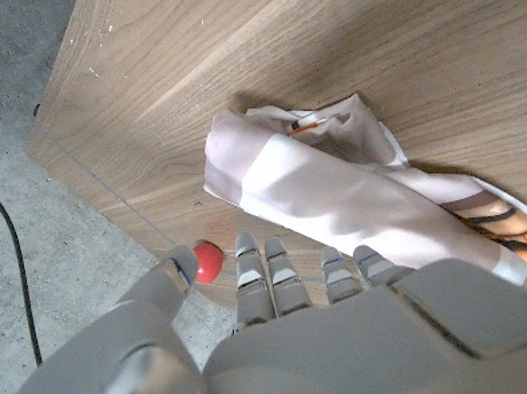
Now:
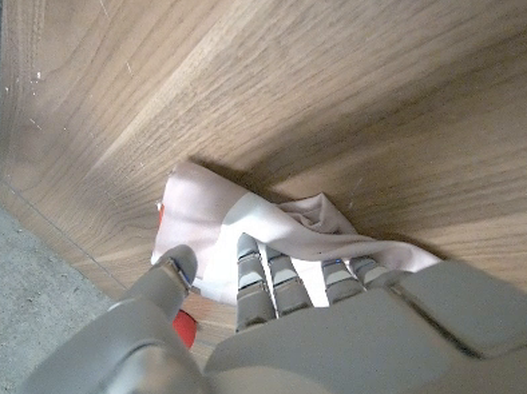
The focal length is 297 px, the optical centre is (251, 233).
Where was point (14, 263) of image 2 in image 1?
[48, 210]
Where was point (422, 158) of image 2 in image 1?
[431, 89]
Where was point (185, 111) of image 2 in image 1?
[246, 58]
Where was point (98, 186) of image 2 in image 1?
[148, 128]
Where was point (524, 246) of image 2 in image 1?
[499, 152]
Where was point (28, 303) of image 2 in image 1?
[65, 246]
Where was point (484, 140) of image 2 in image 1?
[475, 74]
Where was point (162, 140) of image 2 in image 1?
[221, 83]
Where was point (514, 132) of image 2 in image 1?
[494, 68]
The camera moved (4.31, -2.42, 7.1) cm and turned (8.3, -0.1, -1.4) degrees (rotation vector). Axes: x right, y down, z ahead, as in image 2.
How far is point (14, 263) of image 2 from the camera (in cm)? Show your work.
In image 1: (48, 210)
Lens distortion: small
Without the rotation = (48, 210) rotated by (-8.3, 0.1, 1.4) degrees = (49, 248)
Shift in x = 49 − 14 = 35 px
Pixels from centre = 49 − 251 = -202 px
Depth = (focal length × move right − pixels from centre × move ahead) / shift = (297 × 4.31 − (-202) × 7.1) / 35 = (1280.07 − (-1434.2)) / 35 = 2714.27 / 35 = 77.6 cm
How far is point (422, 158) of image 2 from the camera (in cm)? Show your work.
In image 1: (431, 89)
Lens distortion: small, but non-square pixels can throw off triangulation
Depth by eye ≈ 14.6 cm
